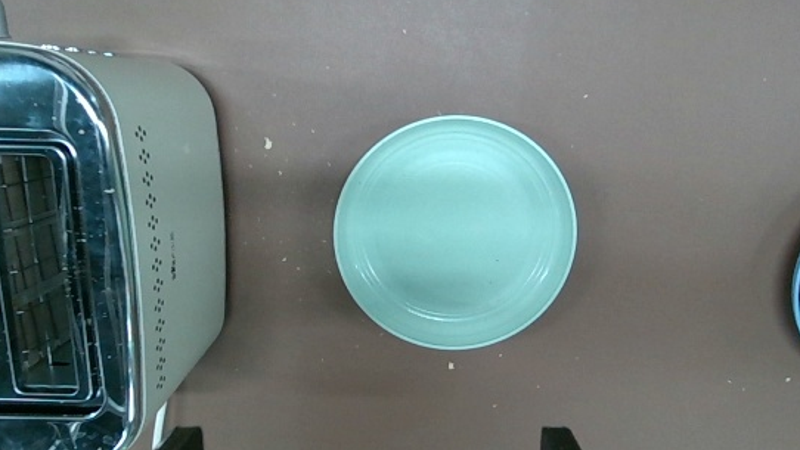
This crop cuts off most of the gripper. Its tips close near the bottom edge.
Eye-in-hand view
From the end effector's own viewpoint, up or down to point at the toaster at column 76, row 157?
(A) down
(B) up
B
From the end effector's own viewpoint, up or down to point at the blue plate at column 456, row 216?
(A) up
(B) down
A
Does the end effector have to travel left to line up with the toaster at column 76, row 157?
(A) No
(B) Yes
B
